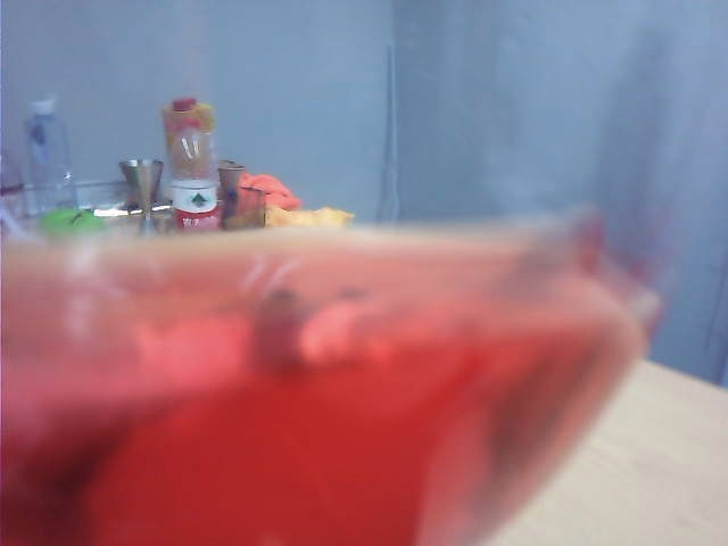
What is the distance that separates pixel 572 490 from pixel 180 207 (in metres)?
0.749

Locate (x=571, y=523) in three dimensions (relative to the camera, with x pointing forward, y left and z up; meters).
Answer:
(0.369, -0.143, -0.179)

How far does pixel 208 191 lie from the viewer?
91.1 cm

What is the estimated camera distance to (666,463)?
433 mm

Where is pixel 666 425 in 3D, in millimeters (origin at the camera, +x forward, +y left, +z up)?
(486, -276, -145)

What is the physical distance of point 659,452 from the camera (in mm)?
448

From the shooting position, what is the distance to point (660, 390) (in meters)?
0.545

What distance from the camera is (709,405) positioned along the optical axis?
51.9 cm

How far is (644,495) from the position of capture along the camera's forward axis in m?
0.397

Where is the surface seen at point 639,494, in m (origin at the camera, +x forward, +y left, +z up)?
(0.398, -0.206, -0.171)

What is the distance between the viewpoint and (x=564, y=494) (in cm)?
39.7

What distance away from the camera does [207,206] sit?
915 mm

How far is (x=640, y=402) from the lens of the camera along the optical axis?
0.524 m

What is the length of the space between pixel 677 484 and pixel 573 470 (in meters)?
0.078
